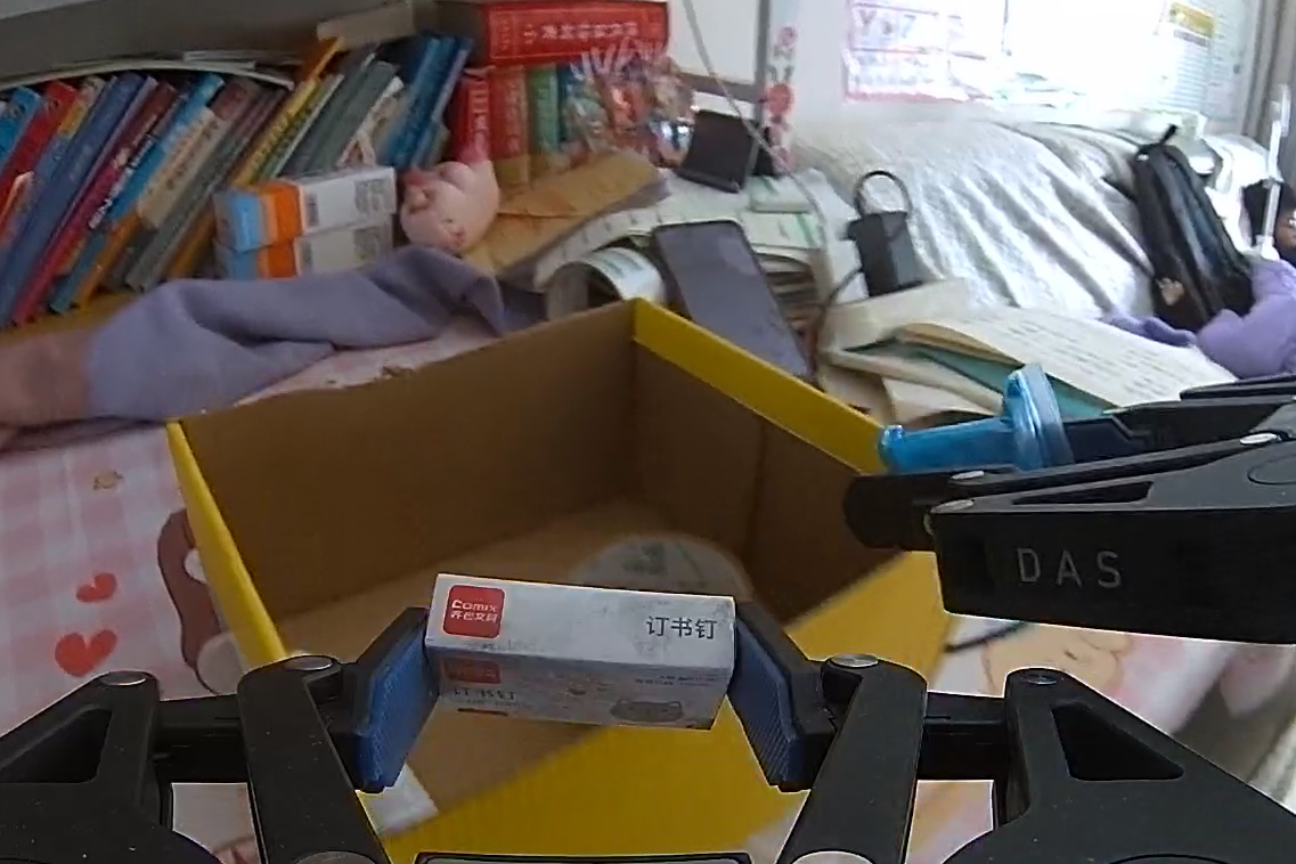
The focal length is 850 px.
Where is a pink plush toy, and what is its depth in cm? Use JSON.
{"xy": [447, 205], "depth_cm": 68.1}
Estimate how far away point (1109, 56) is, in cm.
168.6
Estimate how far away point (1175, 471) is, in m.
0.11
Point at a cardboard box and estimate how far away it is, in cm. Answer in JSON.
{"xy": [593, 447], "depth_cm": 44.9}
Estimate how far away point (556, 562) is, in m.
0.43
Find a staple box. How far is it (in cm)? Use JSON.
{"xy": [568, 653], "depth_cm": 12.5}
